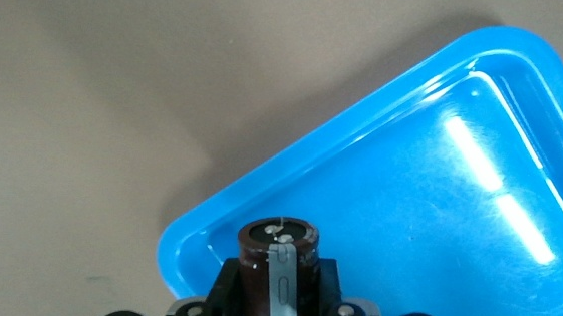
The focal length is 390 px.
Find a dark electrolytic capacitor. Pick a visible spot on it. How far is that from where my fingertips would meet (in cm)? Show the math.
Where the fingertips would meet: at (279, 294), depth ~ 16.4 cm
Dark electrolytic capacitor: at (277, 256), depth ~ 13.0 cm
Forward = object depth - fingertip depth = 13.0 - 16.4 = -3.4 cm
Right of the fingertips ~ 0.1 cm
Down from the fingertips ~ -2.6 cm
Straight-line distance = sqrt(forward**2 + right**2 + down**2) = sqrt((-3.4)**2 + 0.1**2 + (-2.6)**2) = 4.3 cm
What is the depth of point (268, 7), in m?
0.229
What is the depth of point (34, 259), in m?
0.297
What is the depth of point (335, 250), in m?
0.262
